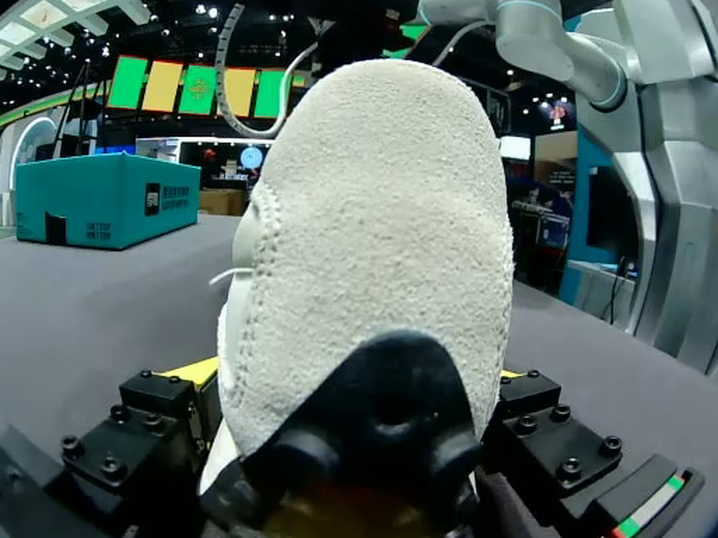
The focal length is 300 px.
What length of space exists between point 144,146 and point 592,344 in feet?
19.231

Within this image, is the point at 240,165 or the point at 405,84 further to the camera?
the point at 240,165

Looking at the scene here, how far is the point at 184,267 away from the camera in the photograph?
1.005 feet

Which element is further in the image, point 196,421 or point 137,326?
point 137,326

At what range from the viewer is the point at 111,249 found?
320 mm

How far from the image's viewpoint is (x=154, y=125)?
3839 millimetres

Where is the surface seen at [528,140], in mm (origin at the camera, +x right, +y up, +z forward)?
(2679, 1982, 3785)

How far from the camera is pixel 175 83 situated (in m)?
3.733

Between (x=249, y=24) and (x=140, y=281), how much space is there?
5.895m

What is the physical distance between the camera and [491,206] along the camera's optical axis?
6.2 centimetres

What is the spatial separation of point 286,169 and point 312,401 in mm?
47

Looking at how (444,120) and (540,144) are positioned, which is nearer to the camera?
(444,120)

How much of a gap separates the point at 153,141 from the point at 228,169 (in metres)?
1.771

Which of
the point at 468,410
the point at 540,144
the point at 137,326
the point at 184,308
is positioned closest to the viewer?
the point at 468,410

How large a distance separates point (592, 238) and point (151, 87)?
20.498 feet

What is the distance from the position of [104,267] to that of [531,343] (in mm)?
447

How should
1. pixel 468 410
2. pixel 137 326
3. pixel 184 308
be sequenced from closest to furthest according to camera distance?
pixel 468 410, pixel 137 326, pixel 184 308

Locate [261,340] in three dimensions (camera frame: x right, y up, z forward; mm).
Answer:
(-18, -14, 53)

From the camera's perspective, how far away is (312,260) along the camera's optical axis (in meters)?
0.055

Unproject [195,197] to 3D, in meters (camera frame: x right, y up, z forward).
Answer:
(-0.393, 0.168, 0.620)

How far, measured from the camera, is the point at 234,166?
405.2cm

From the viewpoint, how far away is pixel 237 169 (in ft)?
13.286

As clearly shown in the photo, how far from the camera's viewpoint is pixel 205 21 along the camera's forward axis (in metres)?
3.437
